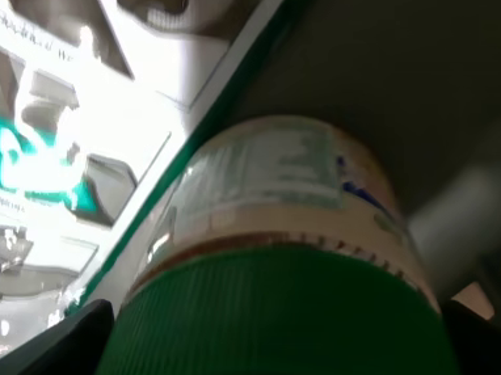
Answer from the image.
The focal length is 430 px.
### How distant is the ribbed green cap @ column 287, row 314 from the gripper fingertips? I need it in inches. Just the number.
1.4

